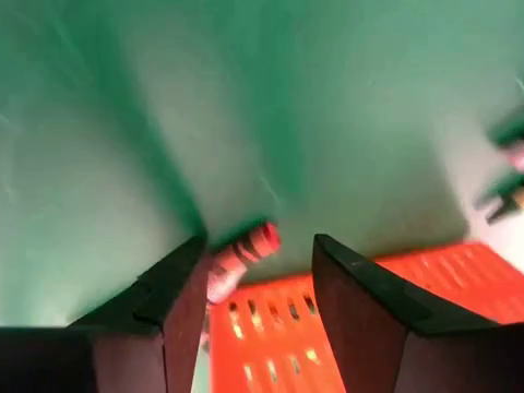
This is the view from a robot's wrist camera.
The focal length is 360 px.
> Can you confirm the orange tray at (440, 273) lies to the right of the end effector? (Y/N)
Y.
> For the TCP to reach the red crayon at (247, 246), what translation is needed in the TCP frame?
Left 0.6 centimetres; up 0.1 centimetres; forward 0.4 centimetres.
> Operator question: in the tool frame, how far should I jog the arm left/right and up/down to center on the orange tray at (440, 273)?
Right 7.5 centimetres; down 2.5 centimetres.
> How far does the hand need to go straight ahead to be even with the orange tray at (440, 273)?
2.8 centimetres.
